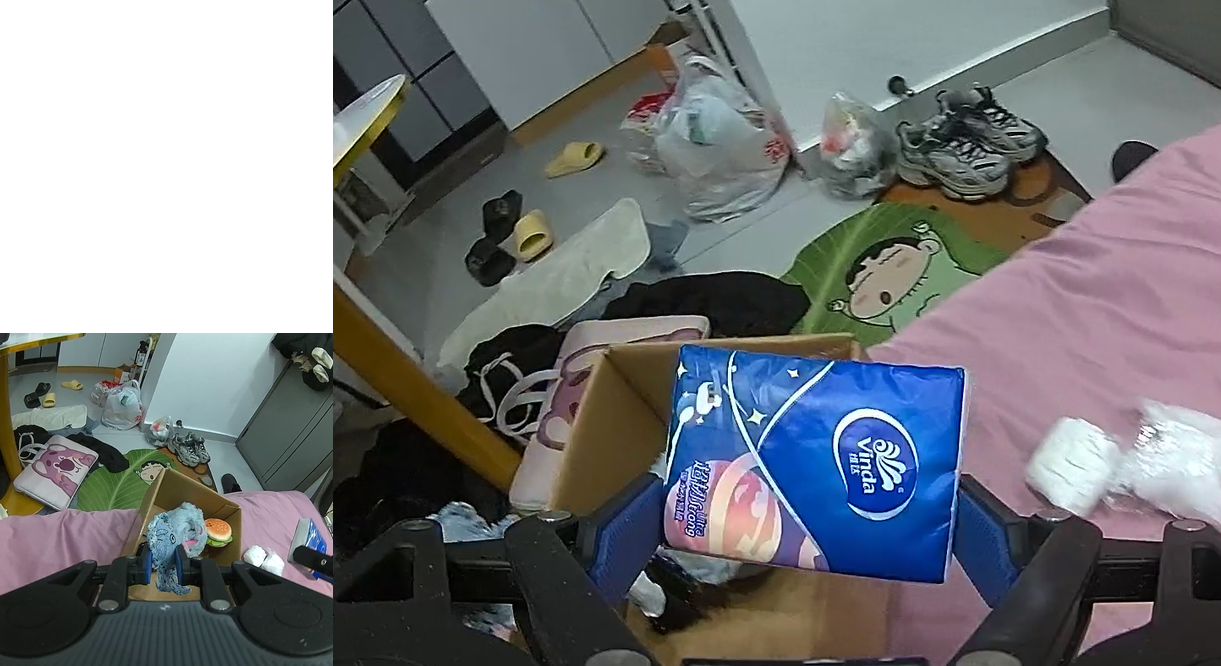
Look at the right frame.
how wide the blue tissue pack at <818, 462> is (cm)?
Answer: 6.3 cm
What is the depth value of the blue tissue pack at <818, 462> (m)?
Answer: 0.128 m
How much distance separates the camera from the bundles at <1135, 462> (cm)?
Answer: 28.1 cm
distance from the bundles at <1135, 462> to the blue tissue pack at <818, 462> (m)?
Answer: 0.226 m
